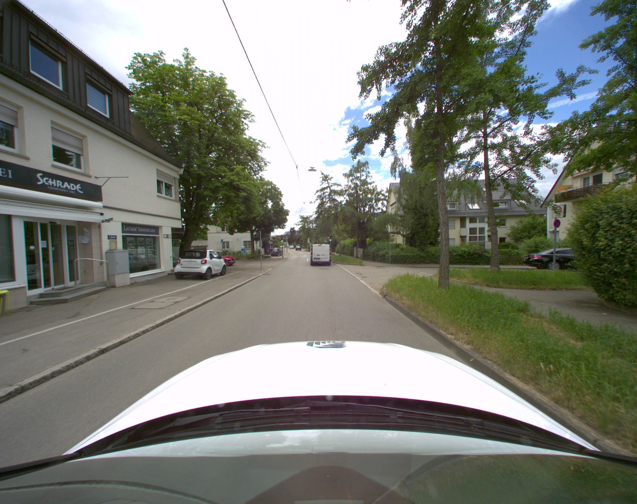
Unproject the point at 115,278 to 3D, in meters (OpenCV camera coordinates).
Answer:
(-8.42, 1.11, 9.66)

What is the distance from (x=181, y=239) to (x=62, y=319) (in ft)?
46.3

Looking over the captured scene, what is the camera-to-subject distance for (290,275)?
1381 cm

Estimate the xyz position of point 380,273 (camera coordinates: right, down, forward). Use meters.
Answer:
(3.49, 1.35, 14.48)

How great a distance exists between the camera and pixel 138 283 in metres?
10.7

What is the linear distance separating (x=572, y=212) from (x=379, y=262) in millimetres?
17278

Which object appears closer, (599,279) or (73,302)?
(599,279)

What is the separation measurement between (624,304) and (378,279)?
7366mm

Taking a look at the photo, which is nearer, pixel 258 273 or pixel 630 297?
pixel 630 297

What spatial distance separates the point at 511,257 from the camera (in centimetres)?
1855

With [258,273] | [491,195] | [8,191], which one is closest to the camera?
[8,191]

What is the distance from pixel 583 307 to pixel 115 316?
11151 mm

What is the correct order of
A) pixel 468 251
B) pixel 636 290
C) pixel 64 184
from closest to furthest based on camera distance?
pixel 636 290 → pixel 64 184 → pixel 468 251

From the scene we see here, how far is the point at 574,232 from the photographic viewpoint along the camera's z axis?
6.13m

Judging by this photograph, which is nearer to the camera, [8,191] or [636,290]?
[636,290]

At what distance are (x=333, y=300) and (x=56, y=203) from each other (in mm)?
9572

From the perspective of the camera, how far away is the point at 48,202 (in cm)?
759

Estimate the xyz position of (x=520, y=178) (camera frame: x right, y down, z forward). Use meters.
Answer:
(6.99, -2.53, 8.44)

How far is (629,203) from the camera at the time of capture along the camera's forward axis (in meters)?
4.79

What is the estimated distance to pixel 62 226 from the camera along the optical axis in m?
8.30

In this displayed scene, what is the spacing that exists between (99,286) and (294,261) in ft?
59.9

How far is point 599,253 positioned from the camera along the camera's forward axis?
5.27m

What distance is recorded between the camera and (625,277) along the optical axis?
4909 mm
